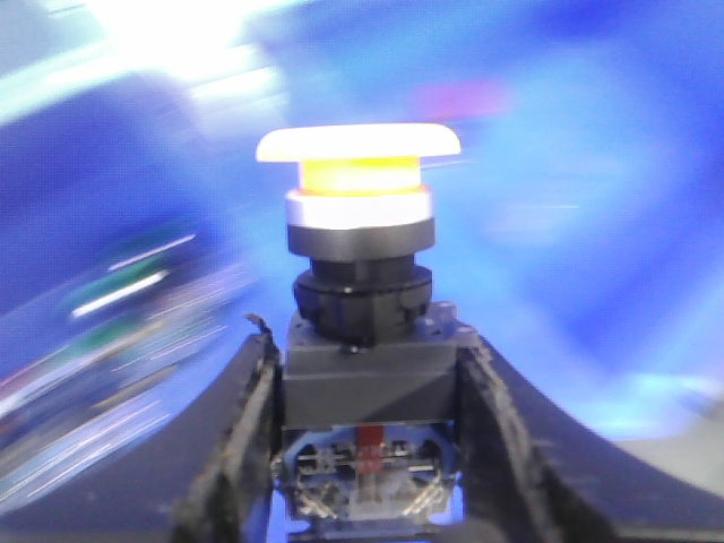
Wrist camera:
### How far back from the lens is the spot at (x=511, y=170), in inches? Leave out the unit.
19

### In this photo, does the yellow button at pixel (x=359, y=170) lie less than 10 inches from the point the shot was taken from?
yes

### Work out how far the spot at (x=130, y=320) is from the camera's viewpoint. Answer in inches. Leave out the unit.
15

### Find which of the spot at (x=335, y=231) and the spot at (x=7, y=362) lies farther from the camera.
spot at (x=7, y=362)

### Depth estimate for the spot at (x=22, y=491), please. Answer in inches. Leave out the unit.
12

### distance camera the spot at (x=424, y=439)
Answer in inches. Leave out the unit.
4

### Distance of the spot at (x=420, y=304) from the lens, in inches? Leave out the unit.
4

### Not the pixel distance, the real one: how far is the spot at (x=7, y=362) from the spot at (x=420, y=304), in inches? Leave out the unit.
14

